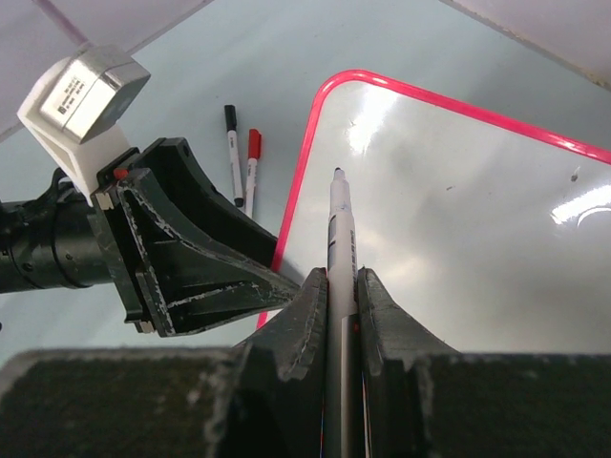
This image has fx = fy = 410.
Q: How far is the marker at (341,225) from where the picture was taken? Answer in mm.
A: 149
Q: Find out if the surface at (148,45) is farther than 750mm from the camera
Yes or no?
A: No.
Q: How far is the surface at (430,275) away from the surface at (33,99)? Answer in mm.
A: 222
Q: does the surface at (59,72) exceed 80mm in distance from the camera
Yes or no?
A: Yes.
